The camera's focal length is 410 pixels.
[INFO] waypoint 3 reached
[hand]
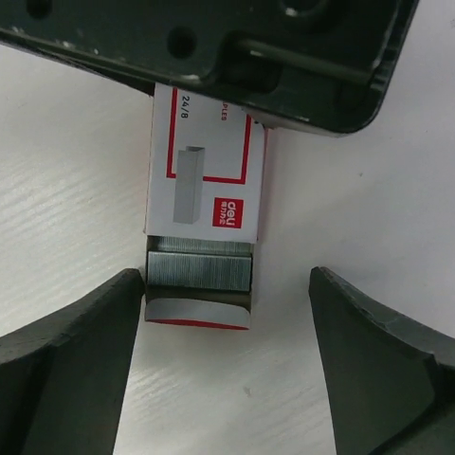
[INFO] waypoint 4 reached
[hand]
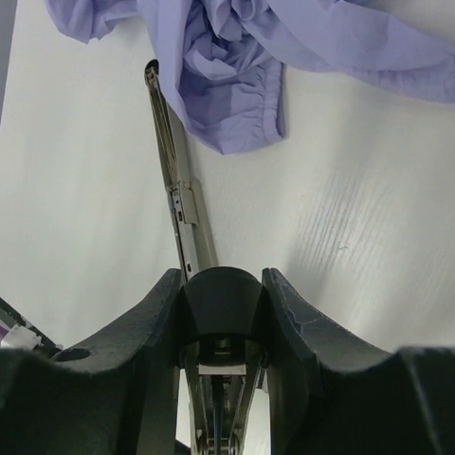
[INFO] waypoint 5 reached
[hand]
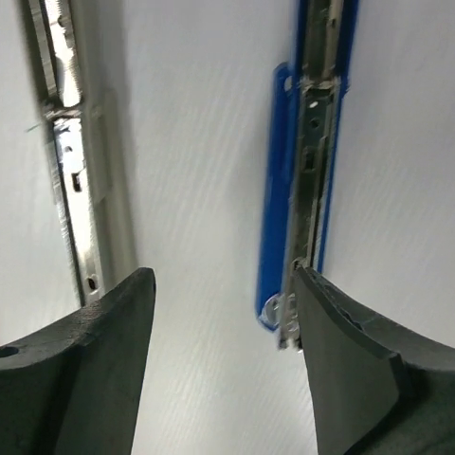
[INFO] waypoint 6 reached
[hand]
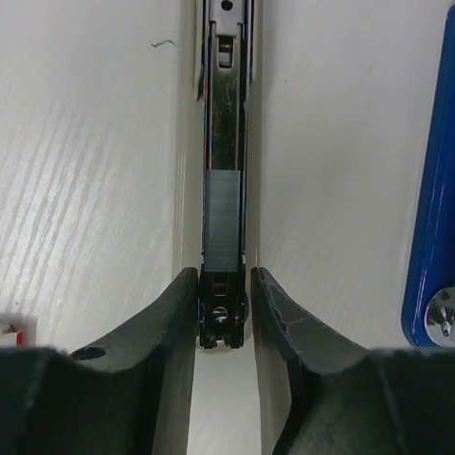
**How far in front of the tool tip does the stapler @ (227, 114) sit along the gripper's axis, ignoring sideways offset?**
Roughly 0.036 m.

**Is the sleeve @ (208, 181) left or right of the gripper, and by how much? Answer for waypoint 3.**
Approximately 0.005 m to the left.

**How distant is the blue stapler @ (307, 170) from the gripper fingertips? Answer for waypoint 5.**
Distance is 0.064 m.

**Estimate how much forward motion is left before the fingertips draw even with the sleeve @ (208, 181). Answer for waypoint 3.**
About 0.018 m.

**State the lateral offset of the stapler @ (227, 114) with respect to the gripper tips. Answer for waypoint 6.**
Looks like 0.001 m to the right.

